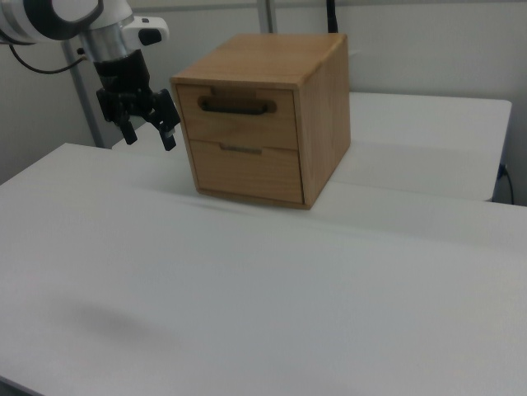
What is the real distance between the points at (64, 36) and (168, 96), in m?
0.18
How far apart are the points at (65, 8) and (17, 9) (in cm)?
5.5
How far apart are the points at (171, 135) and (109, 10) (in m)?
0.21
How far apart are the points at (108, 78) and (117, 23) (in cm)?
8.7
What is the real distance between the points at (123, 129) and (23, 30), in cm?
25.7
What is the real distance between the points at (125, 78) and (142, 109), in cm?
5.8
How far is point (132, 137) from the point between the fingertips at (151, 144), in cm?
4.5
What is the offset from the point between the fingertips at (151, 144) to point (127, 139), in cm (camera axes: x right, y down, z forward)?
-4.5, -1.1, 0.8
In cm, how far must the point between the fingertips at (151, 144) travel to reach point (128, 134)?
4.8
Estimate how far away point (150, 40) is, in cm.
74.4
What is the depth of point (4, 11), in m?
0.63
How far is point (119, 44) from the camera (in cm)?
72.7
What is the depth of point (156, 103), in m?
0.78
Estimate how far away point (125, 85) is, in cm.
76.5
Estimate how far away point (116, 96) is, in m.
0.82
